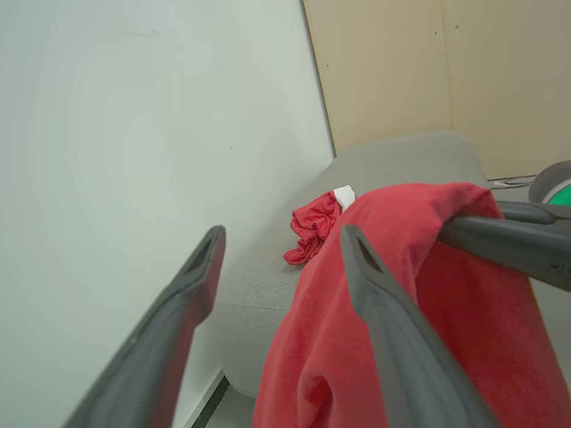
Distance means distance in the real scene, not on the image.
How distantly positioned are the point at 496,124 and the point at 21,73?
1.32 metres

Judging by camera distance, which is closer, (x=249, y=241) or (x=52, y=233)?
(x=52, y=233)

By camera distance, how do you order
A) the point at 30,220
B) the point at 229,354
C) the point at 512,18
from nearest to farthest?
the point at 30,220
the point at 229,354
the point at 512,18

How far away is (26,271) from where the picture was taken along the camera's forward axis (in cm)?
38.7

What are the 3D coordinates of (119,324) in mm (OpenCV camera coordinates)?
(-299, 200, 501)

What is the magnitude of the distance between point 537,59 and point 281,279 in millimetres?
1098

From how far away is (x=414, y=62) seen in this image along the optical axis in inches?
41.72

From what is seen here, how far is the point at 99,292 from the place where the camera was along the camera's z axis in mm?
475

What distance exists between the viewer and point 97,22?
51.2cm

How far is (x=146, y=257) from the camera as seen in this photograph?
56.5 cm

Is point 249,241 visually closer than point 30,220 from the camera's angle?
No

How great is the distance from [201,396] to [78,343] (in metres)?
0.34

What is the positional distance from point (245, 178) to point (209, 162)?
6.05 inches

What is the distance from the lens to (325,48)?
45.29 inches

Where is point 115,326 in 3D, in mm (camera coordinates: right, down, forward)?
(-303, 200, 493)

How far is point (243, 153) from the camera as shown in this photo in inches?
34.79

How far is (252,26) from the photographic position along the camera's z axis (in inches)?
38.01

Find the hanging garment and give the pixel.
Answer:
(481, 325)
